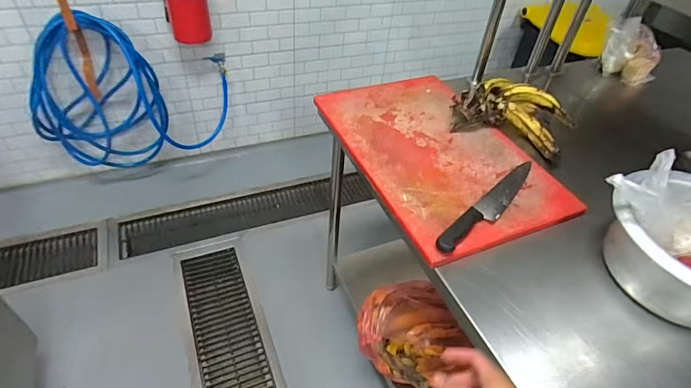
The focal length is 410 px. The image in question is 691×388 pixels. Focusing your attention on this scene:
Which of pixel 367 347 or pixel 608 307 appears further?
pixel 367 347

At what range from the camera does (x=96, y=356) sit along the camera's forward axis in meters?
1.408

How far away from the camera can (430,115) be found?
107.4 cm

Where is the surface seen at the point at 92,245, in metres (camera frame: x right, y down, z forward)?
(-1.072, 0.218, 1.750)

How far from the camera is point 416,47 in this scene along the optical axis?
91.13 inches

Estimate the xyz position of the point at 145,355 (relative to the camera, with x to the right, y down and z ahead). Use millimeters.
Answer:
(-696, 560, 1433)

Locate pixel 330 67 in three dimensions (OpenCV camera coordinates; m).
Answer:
(-0.078, -0.659, 2.147)

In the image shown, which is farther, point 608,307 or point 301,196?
point 301,196

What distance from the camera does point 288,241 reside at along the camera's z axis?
5.654 ft

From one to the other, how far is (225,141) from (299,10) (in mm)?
745

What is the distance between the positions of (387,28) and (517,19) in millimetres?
922

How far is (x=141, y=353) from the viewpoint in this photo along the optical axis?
1434mm

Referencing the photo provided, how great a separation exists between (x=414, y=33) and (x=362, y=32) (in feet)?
1.063

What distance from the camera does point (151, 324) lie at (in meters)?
1.527

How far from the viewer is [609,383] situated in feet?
2.009

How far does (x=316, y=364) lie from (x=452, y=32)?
6.197ft

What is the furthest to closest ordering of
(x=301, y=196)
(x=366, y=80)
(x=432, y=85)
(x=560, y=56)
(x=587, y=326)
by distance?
(x=366, y=80) > (x=301, y=196) > (x=560, y=56) > (x=432, y=85) > (x=587, y=326)

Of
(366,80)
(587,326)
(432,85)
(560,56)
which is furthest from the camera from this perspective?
(366,80)

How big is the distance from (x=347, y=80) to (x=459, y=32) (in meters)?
0.708

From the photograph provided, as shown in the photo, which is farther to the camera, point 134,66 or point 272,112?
point 272,112

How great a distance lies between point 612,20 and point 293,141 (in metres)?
1.574

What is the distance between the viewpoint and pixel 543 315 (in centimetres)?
68.3

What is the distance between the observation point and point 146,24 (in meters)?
1.650
